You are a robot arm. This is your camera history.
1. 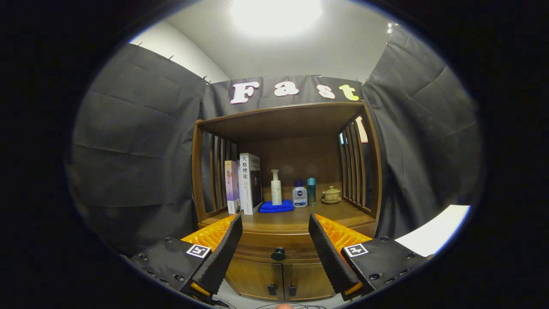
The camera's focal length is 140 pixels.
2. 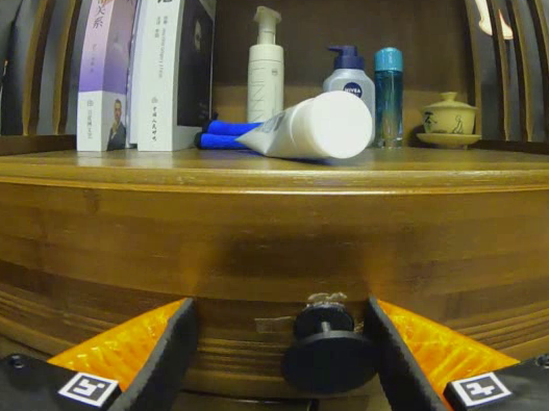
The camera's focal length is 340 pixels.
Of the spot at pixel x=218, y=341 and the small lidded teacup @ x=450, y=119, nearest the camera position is the spot at pixel x=218, y=341.
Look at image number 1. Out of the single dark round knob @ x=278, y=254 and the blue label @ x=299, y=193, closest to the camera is the single dark round knob.
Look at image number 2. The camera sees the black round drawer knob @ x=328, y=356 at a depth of 11.9 centimeters.
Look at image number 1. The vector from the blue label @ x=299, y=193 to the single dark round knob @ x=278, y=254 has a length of 30.6 centimeters.
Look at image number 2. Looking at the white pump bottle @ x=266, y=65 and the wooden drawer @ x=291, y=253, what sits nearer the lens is the wooden drawer.
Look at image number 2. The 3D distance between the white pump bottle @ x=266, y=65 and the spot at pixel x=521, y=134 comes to 32.5 centimeters.
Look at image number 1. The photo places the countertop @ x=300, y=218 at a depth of 42.2 centimeters.
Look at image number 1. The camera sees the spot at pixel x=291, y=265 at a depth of 29.7 centimeters.
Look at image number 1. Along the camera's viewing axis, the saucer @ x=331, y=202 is 53.6 centimeters out.
